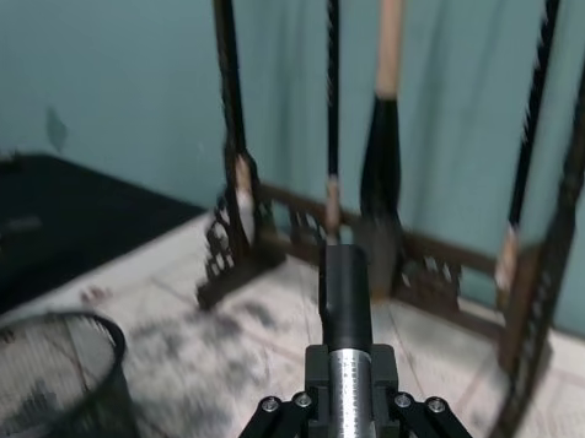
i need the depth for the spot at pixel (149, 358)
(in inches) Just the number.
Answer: 13.1
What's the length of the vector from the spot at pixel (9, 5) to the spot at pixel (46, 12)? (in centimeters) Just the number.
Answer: 9.4
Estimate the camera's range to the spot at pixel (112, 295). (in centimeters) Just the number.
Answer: 39.0
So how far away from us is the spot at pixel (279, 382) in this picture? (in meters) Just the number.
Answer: 0.308
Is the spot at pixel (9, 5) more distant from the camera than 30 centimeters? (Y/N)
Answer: Y
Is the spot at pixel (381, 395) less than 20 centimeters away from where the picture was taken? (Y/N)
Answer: Y
